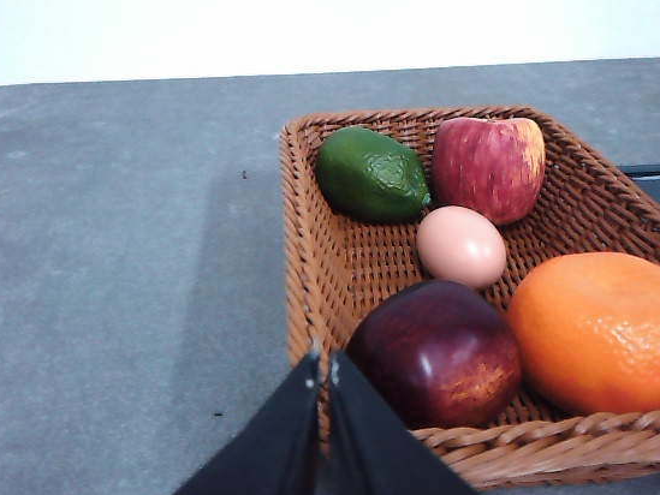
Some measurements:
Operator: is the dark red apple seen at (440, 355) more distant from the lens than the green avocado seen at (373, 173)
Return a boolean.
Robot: false
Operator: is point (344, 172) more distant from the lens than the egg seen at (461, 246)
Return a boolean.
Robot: true
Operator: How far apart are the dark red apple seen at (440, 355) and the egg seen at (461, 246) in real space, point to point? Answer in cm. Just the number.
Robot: 10.4
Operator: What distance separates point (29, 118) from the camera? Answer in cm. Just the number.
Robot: 58.1
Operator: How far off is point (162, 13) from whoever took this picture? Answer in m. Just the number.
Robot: 0.644
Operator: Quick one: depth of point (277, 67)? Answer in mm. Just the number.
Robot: 697
